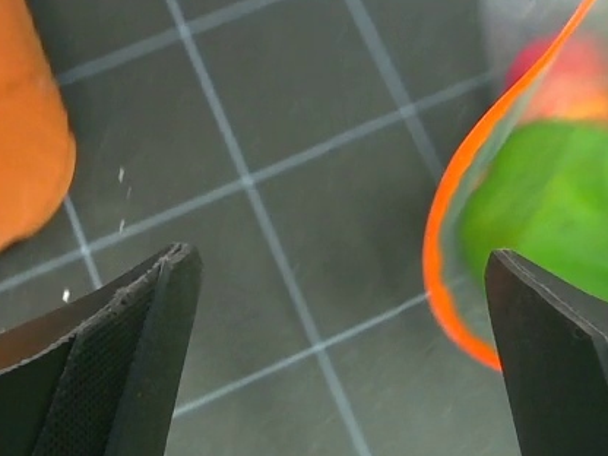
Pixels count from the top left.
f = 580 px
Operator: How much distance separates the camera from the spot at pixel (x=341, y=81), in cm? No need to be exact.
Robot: Roughly 36 centimetres from the viewpoint.
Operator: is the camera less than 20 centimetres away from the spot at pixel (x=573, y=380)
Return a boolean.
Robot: True
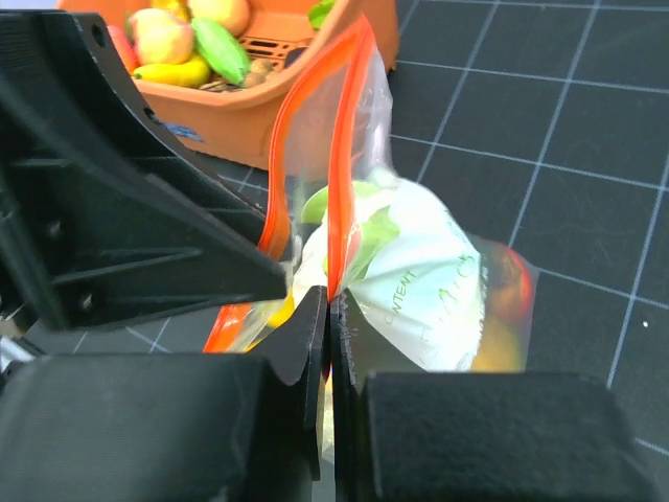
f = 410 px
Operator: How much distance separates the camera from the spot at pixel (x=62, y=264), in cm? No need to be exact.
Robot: Roughly 14 centimetres from the viewpoint.
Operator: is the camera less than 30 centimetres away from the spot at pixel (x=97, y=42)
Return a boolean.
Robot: True
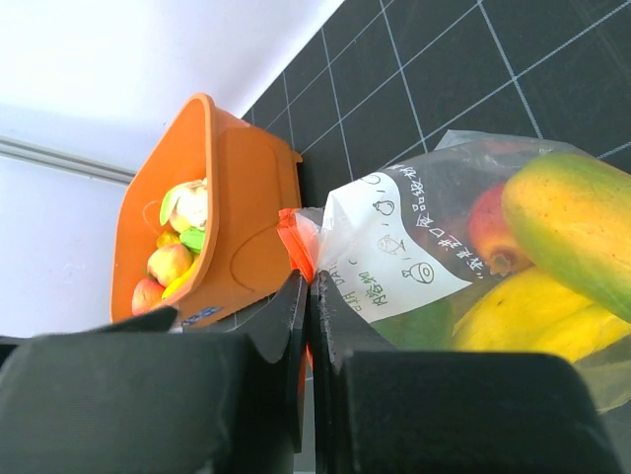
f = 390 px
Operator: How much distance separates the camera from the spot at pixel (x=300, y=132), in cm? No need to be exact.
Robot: Roughly 61 centimetres from the viewpoint.
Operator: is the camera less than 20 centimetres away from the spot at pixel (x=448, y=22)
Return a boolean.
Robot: False
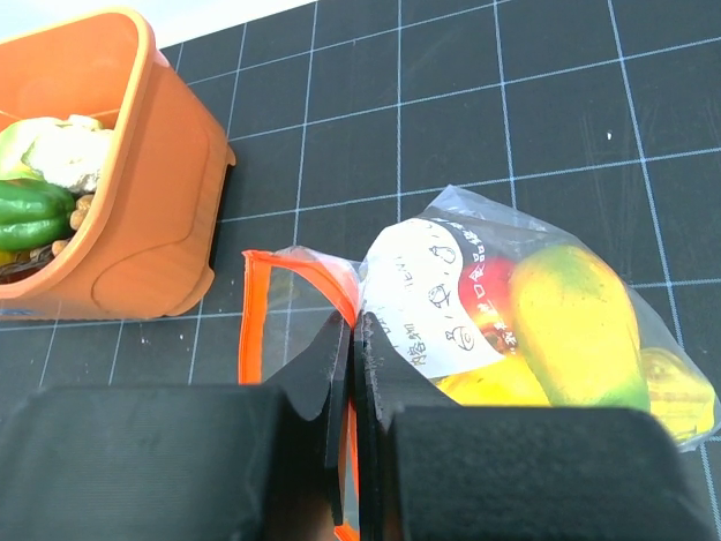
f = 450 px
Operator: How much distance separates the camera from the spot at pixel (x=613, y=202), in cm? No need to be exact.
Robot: Roughly 37 centimetres from the viewpoint.
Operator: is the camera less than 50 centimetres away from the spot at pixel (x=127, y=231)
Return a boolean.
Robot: True
